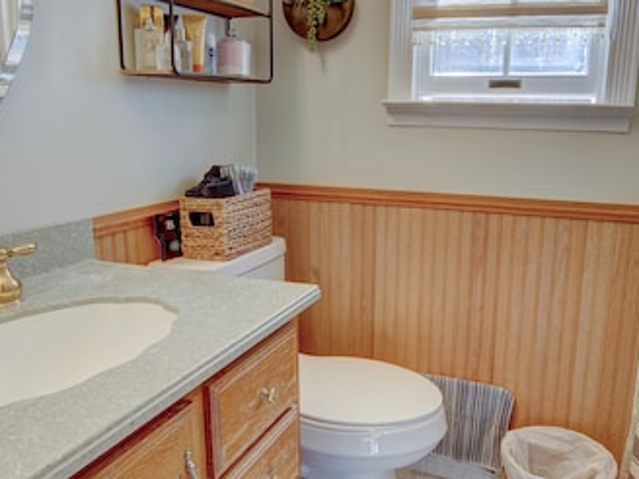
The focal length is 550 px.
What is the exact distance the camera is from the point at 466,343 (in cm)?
182

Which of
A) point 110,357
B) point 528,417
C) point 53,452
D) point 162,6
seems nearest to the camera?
point 53,452

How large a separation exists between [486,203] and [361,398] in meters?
0.71

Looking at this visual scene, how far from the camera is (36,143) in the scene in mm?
1207

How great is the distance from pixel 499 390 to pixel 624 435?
0.39 metres

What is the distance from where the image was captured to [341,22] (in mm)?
1752

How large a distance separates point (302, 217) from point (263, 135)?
1.07 feet

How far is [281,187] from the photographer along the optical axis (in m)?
1.99

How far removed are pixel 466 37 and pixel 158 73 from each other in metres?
0.91

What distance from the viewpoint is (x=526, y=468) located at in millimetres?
1680

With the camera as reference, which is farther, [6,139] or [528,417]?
[528,417]

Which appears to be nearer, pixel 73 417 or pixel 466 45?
pixel 73 417

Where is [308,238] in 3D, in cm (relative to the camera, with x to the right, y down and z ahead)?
(-3, -1, 199)

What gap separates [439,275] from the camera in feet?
5.97

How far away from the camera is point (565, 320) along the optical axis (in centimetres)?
167

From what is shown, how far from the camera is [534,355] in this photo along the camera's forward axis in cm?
173

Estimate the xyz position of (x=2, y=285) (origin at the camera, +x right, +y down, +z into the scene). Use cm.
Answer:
(-58, 8, 106)

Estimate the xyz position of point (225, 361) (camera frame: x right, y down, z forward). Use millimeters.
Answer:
(-141, 185, 857)

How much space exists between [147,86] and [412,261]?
3.22 feet

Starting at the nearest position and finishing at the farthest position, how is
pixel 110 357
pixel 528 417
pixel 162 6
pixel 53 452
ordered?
pixel 53 452 < pixel 110 357 < pixel 162 6 < pixel 528 417

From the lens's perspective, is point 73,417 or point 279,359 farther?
point 279,359

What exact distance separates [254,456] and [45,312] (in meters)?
0.47

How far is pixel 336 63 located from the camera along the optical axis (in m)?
1.82
